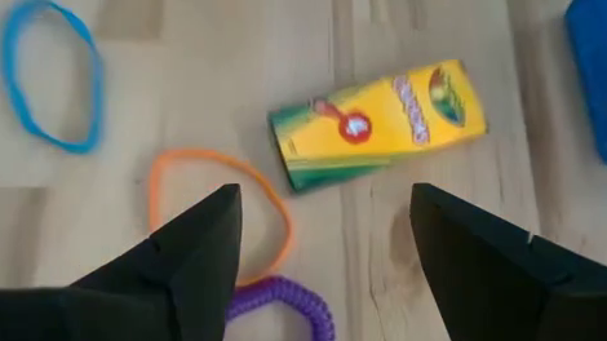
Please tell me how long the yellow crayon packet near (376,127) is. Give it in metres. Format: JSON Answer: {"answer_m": 0.096}
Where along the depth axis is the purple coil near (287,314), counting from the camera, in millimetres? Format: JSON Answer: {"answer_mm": 171}
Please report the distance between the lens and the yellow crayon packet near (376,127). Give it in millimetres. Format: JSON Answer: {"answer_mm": 187}
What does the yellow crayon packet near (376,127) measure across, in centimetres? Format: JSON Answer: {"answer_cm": 3.6}
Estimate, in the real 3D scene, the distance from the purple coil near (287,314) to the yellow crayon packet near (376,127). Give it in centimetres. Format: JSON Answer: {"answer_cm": 8.8}
